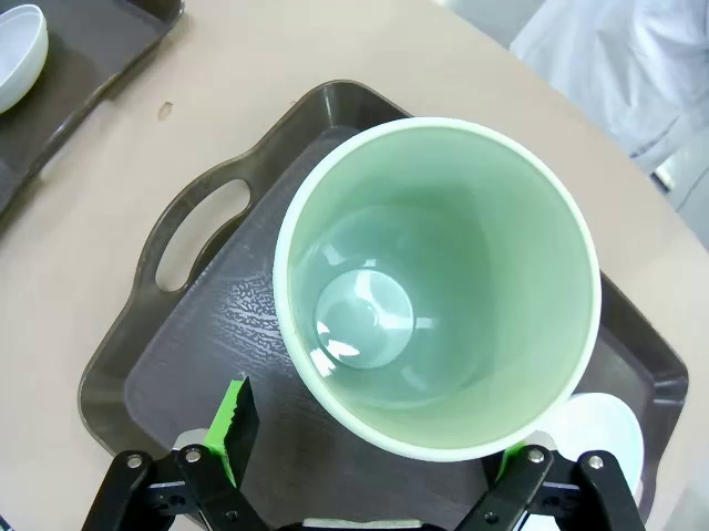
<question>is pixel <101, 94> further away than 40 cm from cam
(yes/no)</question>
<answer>No.</answer>
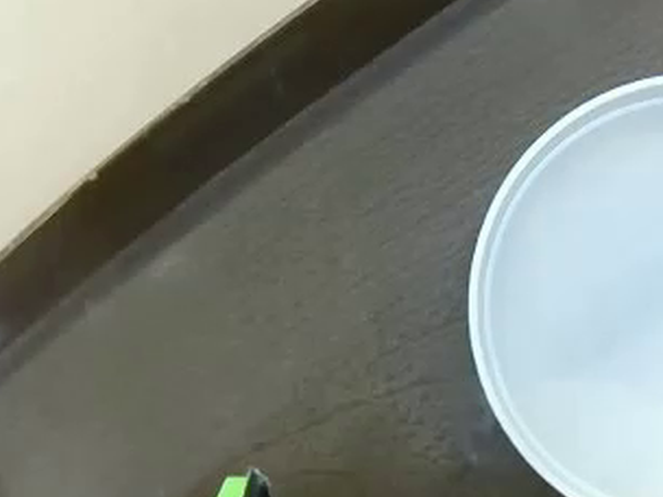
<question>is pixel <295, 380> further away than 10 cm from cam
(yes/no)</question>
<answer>Yes.</answer>
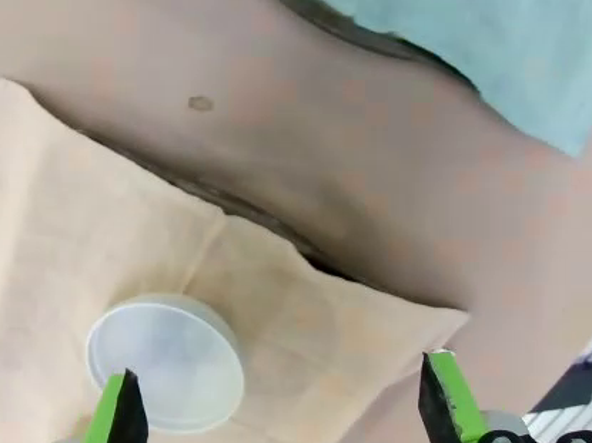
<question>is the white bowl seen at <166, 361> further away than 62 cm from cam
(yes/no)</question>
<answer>No.</answer>
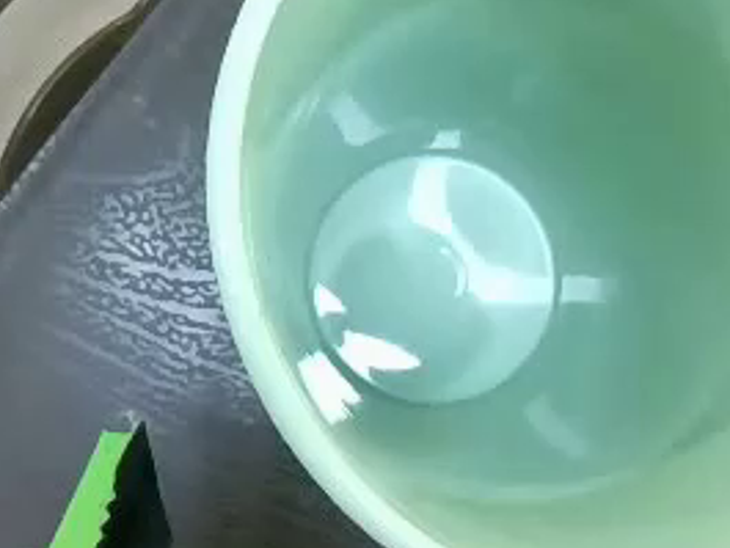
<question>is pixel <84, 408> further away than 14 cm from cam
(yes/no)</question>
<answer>Yes.</answer>
